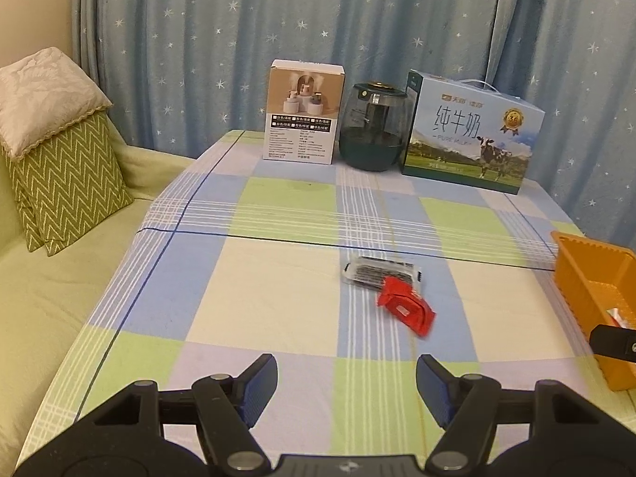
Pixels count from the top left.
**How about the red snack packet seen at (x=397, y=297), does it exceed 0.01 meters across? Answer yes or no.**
Yes.

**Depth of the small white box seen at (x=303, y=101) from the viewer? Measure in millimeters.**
About 566 millimeters.

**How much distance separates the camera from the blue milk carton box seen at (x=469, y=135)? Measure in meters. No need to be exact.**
About 0.61 meters.

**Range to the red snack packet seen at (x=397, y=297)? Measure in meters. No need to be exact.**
About 0.35 meters.

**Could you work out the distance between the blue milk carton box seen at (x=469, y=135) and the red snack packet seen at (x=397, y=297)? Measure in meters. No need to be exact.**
About 0.44 meters.

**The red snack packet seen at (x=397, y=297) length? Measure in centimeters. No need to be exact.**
About 7 centimeters.

